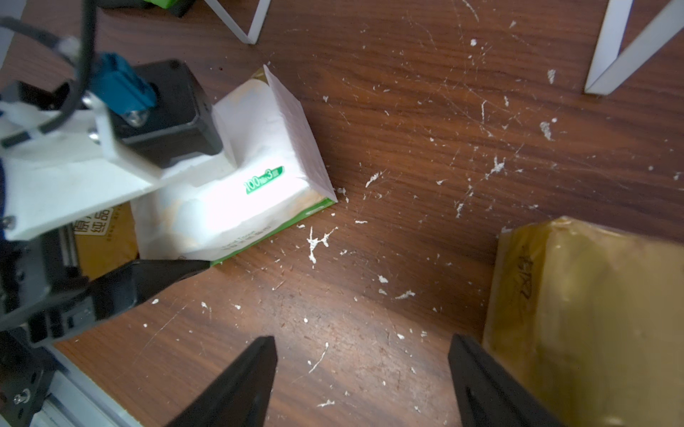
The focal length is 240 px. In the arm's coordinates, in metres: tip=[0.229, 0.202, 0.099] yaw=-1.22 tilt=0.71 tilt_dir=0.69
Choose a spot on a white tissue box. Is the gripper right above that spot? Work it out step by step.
White tissue box: pixel (207, 221)
Going straight down, the gripper lands at: (392, 314)
Offset right in the picture ≈ -0.108 m
Offset up in the picture ≈ 0.058 m
Picture right, in the arm's axes = (cos(yaw), sin(yaw)) = (cos(-1.22), sin(-1.22)) = (0.344, -0.939)
Picture up, in the arm's axes = (-sin(yaw), cos(yaw)) = (0.939, 0.344)
Move = offset right × picture right + offset up × picture up = -0.108 × (0.344, -0.939) + 0.058 × (0.939, 0.344) = (0.017, 0.121) m
Target = tip + move = (0.229, 0.202) + (0.017, 0.121) = (0.246, 0.323) m
Length of the move = √(0.017² + 0.121²) = 0.122 m
Lined up (within 0.02 m)? 0.122 ≥ 0.02, so no
